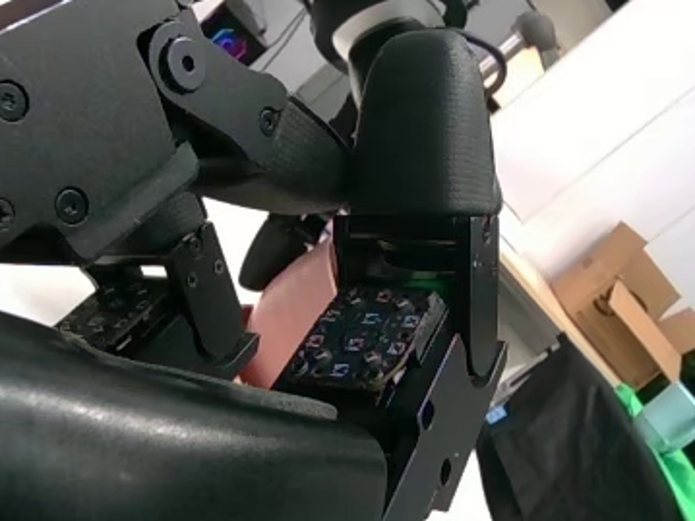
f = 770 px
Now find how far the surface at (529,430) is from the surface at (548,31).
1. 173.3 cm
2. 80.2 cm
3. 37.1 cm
1

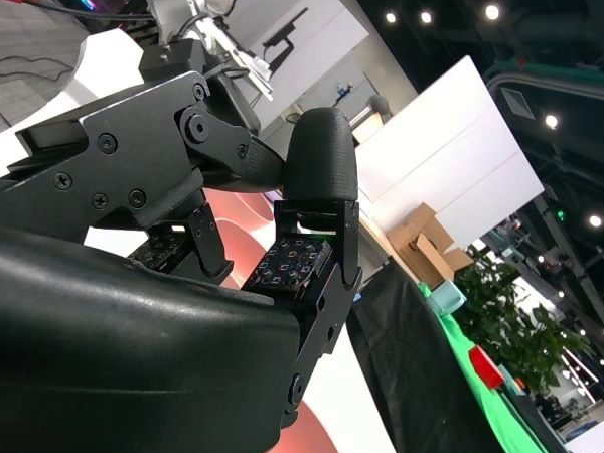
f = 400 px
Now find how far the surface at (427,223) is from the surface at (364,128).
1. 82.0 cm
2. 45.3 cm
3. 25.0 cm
1

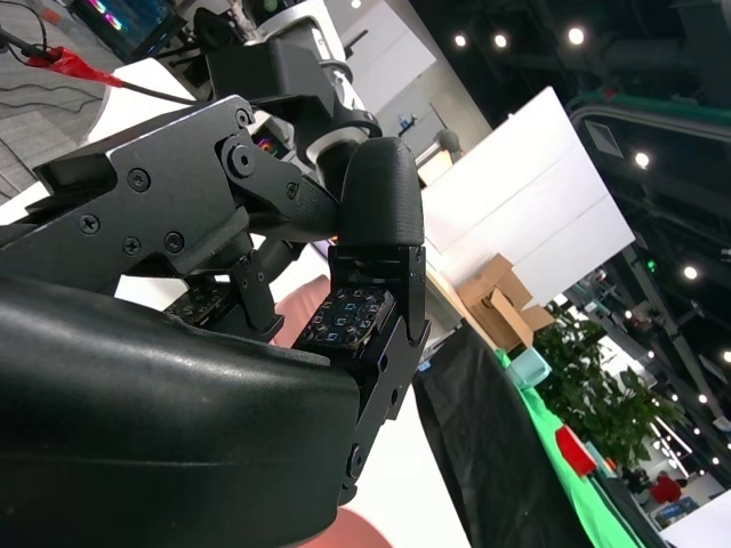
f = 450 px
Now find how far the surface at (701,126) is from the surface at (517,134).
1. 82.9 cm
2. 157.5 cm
2

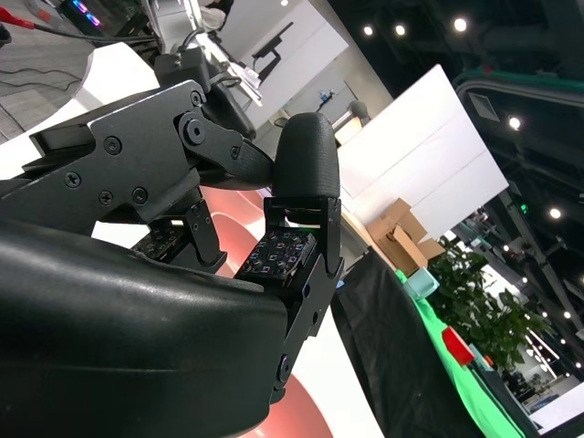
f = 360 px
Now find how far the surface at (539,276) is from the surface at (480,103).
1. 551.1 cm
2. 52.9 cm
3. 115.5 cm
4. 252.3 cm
4

